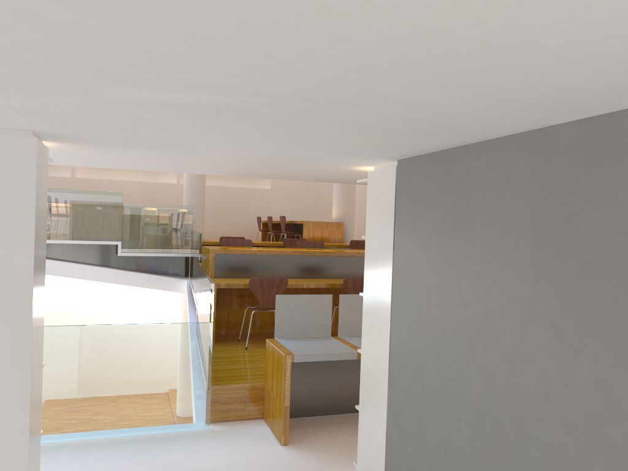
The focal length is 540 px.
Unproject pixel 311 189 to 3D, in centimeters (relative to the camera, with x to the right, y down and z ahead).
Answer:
(-7, -114, 1339)

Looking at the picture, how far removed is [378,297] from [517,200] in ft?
3.87

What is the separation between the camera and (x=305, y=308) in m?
4.20

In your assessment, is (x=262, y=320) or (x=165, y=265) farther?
(x=165, y=265)

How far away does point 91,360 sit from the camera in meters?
3.62

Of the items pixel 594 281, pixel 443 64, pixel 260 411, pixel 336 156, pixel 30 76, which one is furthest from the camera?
pixel 260 411

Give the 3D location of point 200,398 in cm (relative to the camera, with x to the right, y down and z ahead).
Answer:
(-80, 116, 386)

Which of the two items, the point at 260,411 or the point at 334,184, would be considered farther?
the point at 334,184

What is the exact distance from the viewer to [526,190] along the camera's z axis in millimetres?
1850

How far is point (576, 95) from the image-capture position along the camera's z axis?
53.9 inches

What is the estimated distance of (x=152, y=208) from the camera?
8625 mm

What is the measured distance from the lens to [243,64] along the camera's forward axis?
1198 millimetres

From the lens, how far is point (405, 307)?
2630mm

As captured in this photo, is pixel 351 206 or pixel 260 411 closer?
pixel 260 411

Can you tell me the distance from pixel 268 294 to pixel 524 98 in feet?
13.4

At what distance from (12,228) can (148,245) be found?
6.57 metres

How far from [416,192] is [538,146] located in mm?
807

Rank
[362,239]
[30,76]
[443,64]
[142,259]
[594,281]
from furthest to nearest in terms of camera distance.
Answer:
[362,239] → [142,259] → [594,281] → [30,76] → [443,64]

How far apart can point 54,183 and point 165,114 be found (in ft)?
36.0

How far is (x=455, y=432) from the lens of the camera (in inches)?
86.8

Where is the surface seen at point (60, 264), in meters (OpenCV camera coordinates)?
(-3.78, 0.42, 8.10)

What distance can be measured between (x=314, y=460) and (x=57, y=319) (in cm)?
987

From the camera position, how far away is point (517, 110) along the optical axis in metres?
1.56
